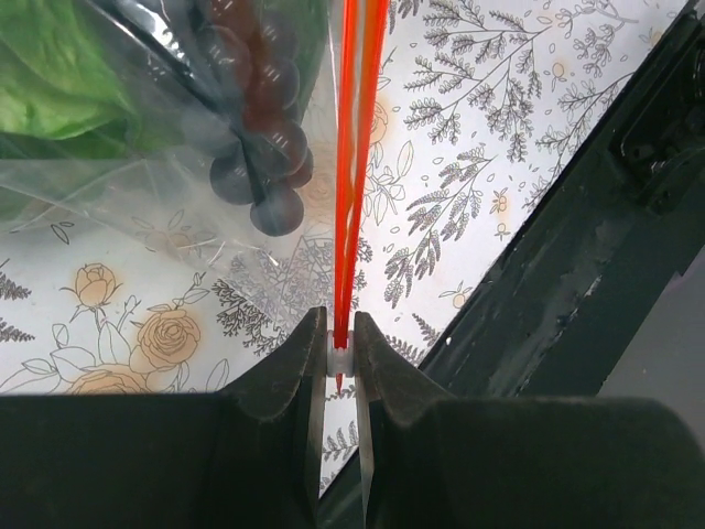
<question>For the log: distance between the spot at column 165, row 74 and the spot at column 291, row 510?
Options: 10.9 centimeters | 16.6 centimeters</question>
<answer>10.9 centimeters</answer>
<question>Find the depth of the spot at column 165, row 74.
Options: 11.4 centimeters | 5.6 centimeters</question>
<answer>11.4 centimeters</answer>
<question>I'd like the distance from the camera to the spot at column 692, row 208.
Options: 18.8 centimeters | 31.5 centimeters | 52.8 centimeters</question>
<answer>31.5 centimeters</answer>
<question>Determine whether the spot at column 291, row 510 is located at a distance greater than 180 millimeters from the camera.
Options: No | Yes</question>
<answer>No</answer>
